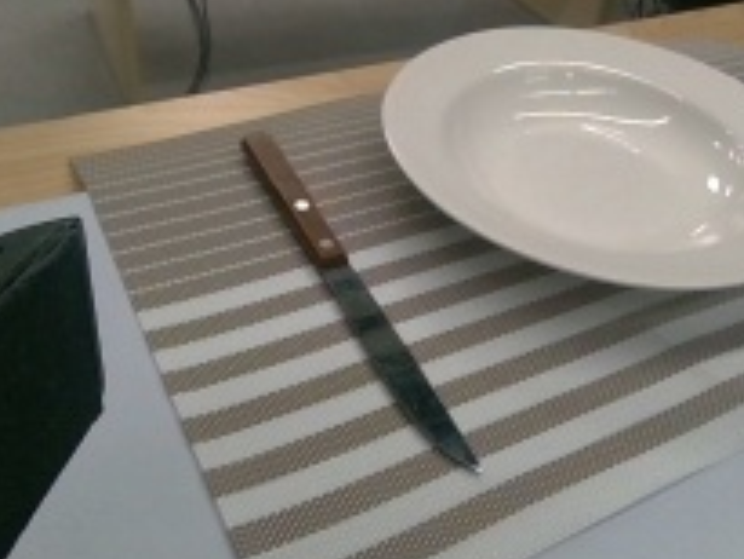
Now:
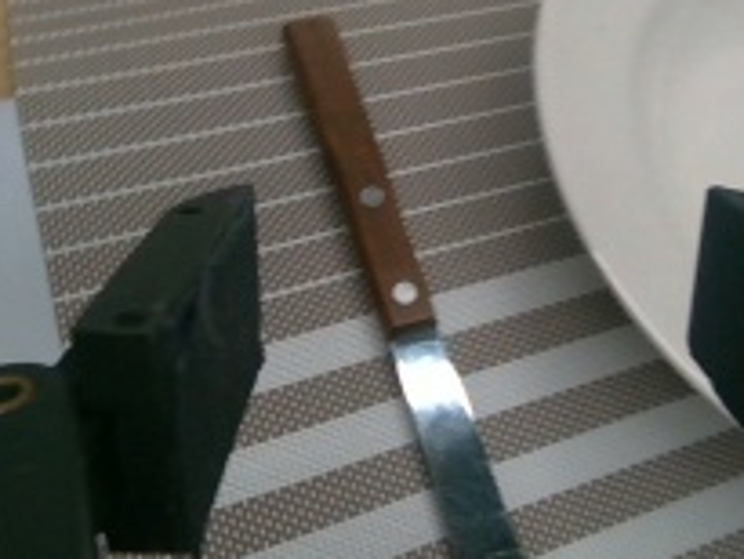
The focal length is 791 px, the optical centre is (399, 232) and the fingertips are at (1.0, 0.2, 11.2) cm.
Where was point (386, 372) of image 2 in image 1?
[323, 289]
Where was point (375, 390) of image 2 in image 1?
[317, 297]
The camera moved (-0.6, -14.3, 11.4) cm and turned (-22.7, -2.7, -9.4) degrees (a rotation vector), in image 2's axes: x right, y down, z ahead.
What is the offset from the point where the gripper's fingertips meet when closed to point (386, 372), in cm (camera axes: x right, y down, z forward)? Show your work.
Match in image 1: (323, 289)
Lens distortion: small
Corrected for the turn = (323, 289) rotated by (22.7, 2.7, 9.4) degrees = (376, -43)
Parallax in y = -43 - 372 = -415 px
Pixels from centre = -43 - 232 = -275 px
Depth = (focal length × move down - pixels from centre × move ahead) / parallax = (791 × (-14.3) - (-275) × 11.4) / (-415) = (-11311.3 - (-3135)) / (-415) = -8176.3 / (-415) = 19.7 cm
Right of the camera = (x - centre x) × depth / focal length = (386 - 399) × 19.7 / 791 = -0.3 cm
Down from the camera = (y - centre y) × depth / focal length = (372 - 232) × 19.7 / 791 = 3.5 cm
From the fingertips = (right, down, depth) - fingertips = (-0.3, 3.5, 19.7) - (1.0, 0.2, 11.2) = (-1.3, 3.3, 8.5) cm
Would the fingertips close on that exact spot? no
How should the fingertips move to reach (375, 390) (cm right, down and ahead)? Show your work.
Match in image 1: (317, 297)
Lens distortion: small
Corrected for the turn = (317, 297) rotated by (22.7, 2.7, 9.4) degrees = (369, -35)
Parallax in y = -35 - 390 = -425 px
Pixels from centre = -35 - 232 = -267 px
Depth = (focal length × move down - pixels from centre × move ahead) / parallax = (791 × (-14.3) - (-267) × 11.4) / (-425) = (-11311.3 - (-3043.8)) / (-425) = -8267.5 / (-425) = 19.5 cm
Right of the camera = (x - centre x) × depth / focal length = (375 - 399) × 19.5 / 791 = -0.6 cm
Down from the camera = (y - centre y) × depth / focal length = (390 - 232) × 19.5 / 791 = 3.9 cm
From the fingertips = (right, down, depth) - fingertips = (-0.6, 3.9, 19.5) - (1.0, 0.2, 11.2) = (-1.6, 3.7, 8.3) cm
Would the fingertips close on that exact spot? no
